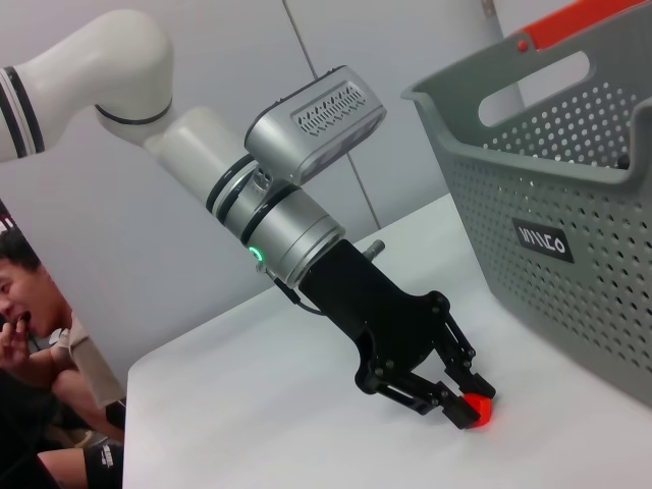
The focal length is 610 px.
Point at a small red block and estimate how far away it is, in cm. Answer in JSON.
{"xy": [479, 410], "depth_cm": 41.2}
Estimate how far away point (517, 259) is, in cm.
43.2
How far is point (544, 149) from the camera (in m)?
0.565
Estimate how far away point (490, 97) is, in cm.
85.0
